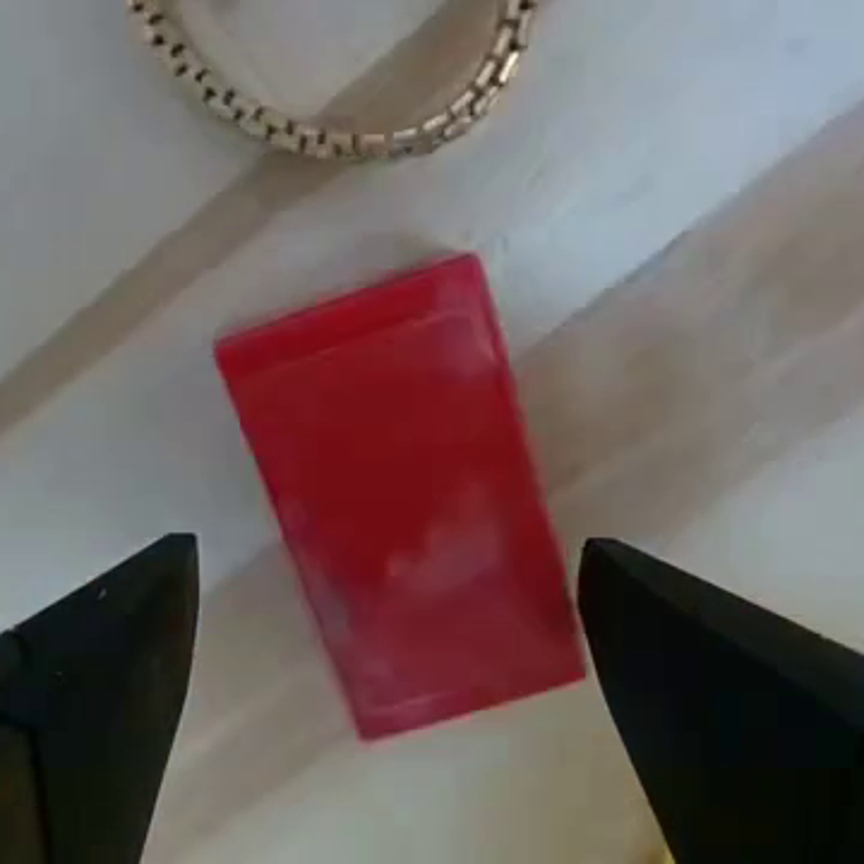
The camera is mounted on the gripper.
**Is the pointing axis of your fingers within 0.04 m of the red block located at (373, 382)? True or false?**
True.

